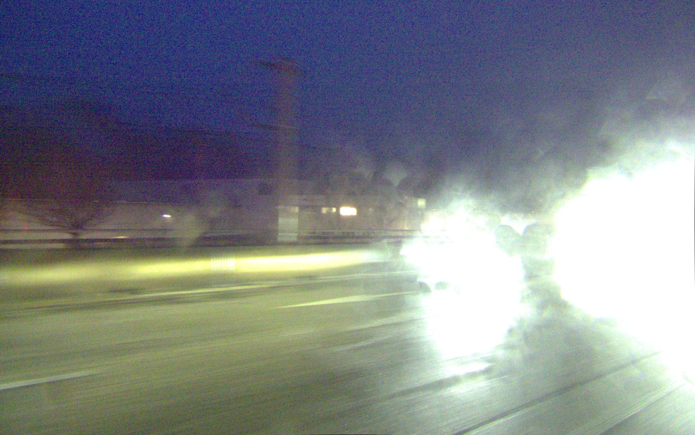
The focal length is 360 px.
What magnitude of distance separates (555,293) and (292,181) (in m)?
6.24

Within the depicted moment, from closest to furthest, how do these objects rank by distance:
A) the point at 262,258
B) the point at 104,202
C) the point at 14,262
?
the point at 14,262 < the point at 262,258 < the point at 104,202

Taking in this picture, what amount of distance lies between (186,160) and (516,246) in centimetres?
1613

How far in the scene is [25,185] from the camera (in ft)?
83.7

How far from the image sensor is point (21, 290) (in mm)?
5705

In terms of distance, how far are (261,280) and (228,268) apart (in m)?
0.72

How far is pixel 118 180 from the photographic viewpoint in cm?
2922

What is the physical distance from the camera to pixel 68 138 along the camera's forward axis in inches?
1052

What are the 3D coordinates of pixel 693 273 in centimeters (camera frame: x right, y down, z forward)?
(1007, 149, 1046)

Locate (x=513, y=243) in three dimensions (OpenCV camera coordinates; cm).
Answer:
(375, 50, 818)

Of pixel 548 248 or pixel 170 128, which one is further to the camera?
pixel 170 128

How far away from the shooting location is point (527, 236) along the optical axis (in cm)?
889

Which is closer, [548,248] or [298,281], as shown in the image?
[298,281]

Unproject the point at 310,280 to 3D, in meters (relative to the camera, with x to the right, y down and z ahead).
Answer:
(-0.93, 1.33, 8.22)

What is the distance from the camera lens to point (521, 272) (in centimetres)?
830

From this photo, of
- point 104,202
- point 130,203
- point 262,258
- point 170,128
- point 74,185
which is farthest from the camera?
point 130,203

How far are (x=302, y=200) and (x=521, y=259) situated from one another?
5768cm

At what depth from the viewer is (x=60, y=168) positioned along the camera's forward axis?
2622 cm

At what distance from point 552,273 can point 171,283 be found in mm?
9405

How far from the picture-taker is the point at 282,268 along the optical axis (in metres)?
8.00

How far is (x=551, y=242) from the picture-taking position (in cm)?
907

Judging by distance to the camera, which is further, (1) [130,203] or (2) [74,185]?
(1) [130,203]

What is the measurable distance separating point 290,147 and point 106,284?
452cm
